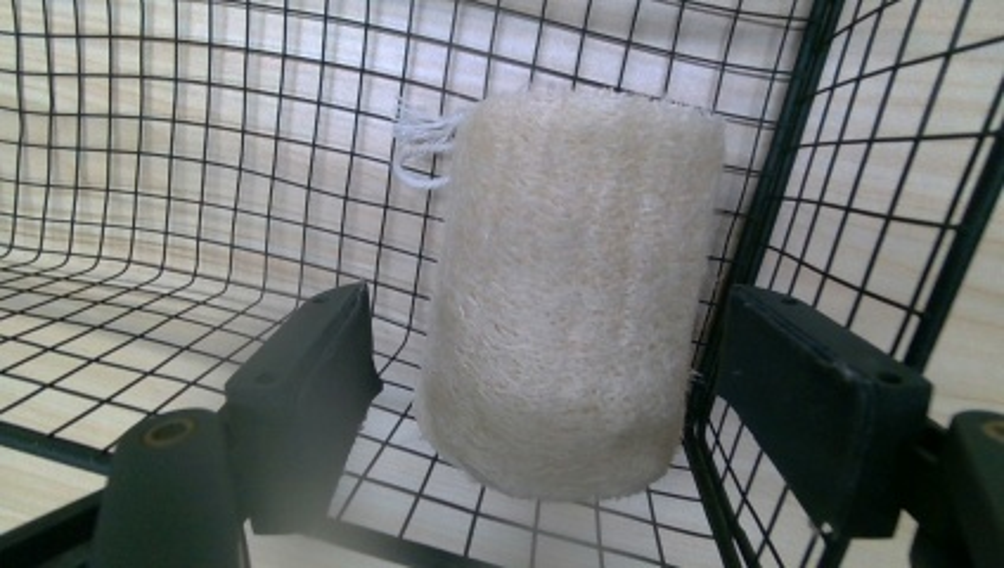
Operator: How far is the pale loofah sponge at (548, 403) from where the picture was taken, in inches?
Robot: 3.9 in
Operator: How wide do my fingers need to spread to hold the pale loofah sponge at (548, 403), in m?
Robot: 0.053 m
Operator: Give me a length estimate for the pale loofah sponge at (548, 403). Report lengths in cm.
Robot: 7.8 cm
